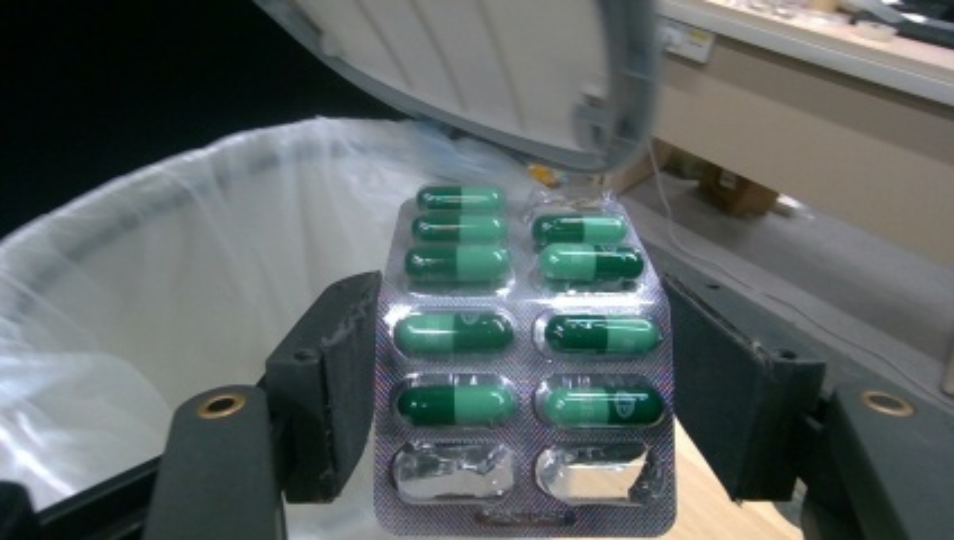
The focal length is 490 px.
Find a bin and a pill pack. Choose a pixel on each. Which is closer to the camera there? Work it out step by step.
Bin: at (163, 277), depth ~ 22.7 cm
Pill pack: at (525, 385), depth ~ 8.6 cm
Depths: 8.6 < 22.7
Closer to the camera: pill pack
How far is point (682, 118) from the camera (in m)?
1.398
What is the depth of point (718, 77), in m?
1.280
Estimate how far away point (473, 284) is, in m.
0.094
